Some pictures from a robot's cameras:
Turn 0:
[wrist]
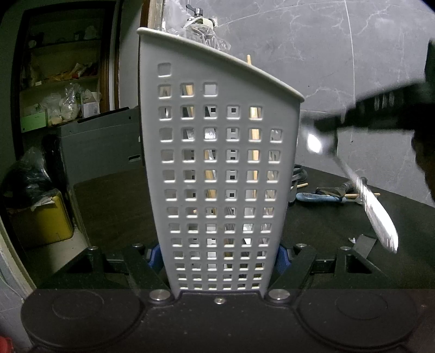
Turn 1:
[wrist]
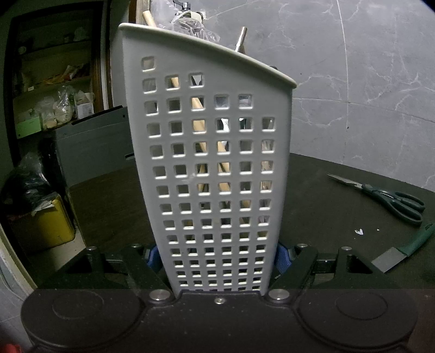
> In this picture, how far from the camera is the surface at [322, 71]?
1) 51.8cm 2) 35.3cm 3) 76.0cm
2
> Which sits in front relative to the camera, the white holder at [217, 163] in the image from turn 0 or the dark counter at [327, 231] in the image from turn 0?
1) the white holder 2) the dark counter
1
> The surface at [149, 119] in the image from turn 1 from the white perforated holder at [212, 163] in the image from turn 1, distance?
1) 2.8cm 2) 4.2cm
1
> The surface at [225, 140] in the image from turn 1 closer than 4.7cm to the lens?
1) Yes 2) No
2
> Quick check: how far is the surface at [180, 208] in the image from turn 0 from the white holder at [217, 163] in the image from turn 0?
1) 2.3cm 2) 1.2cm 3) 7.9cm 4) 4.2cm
1
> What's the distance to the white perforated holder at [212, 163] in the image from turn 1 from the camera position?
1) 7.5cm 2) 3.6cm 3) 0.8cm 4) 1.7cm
1
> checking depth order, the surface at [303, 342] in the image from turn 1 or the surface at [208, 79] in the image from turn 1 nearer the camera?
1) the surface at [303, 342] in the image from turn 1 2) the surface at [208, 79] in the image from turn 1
1
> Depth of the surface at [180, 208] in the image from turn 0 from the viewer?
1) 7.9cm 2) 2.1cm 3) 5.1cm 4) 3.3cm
1
